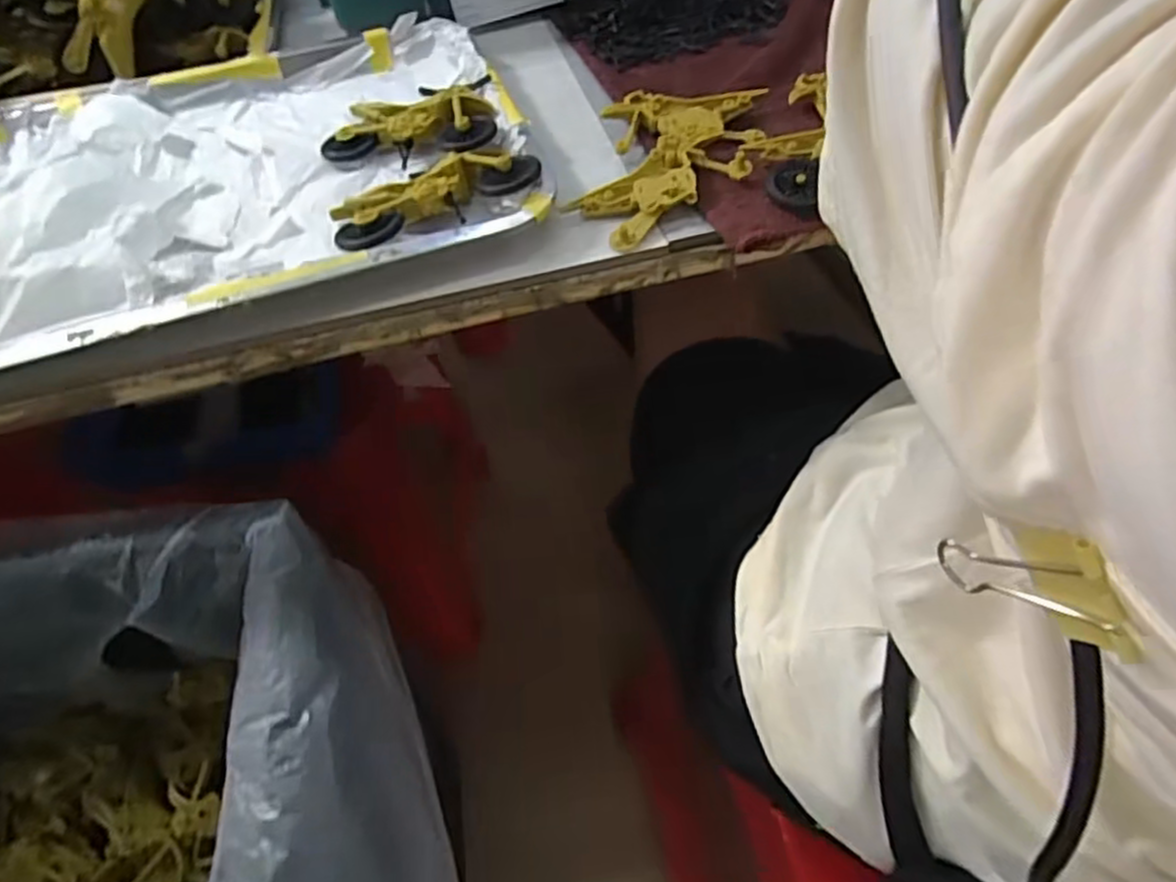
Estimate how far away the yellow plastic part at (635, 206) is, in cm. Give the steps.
Endpoints: (586, 218), (683, 153)
True size ≈ 6.7 cm
Size in the image = √((683 - 586)² + (218 - 153)²) = 117 px
Focal length ≈ 710 px
Distance from the camera = focal length · true size / size in the image = 710 · 6.7 / 117 = 40.7 cm
